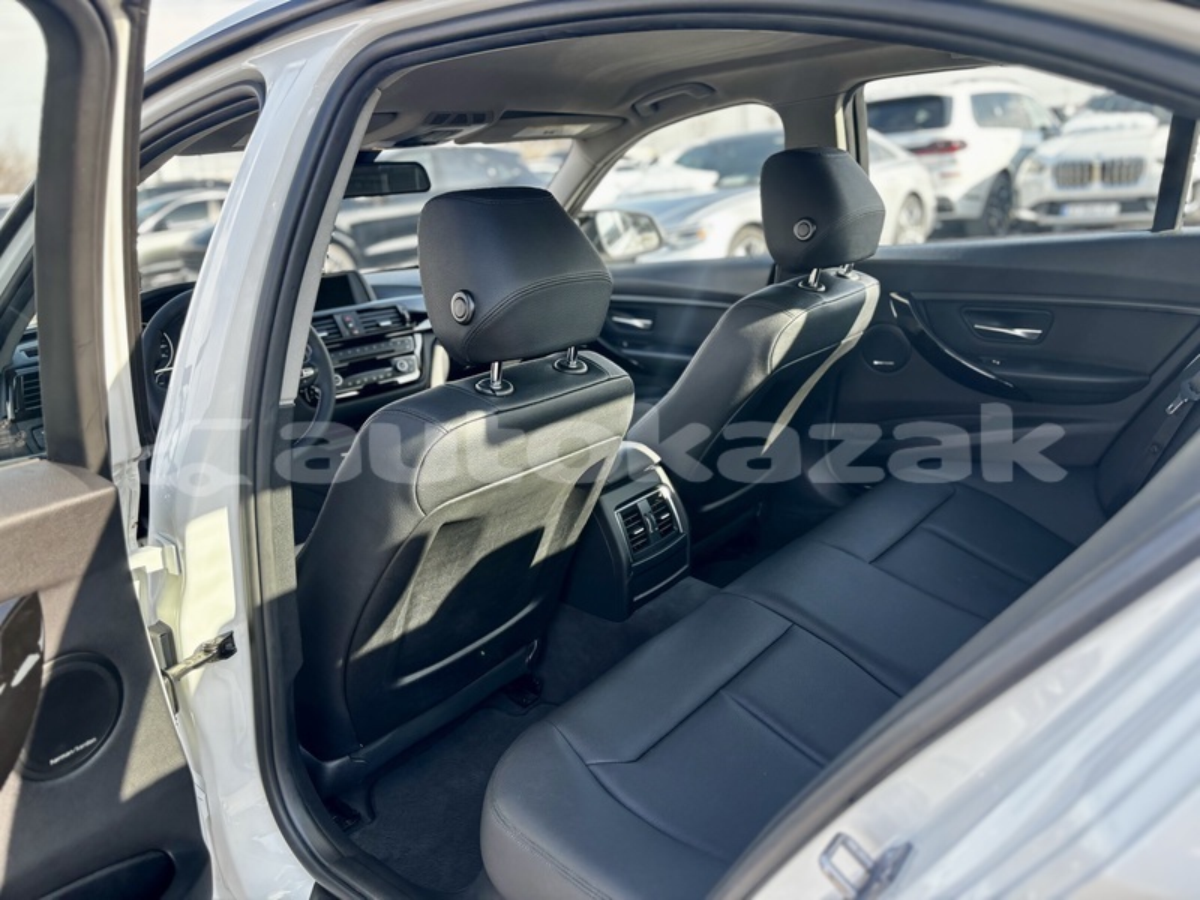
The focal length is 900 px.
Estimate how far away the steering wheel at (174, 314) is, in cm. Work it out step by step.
Edges: (142, 369), (333, 369)
Real size ~ 37.7 cm
Apparent size = 333 - 142 = 191 px
Depth = focal length * real size / apparent size = 900 * 37.7 / 191 = 177.6 cm
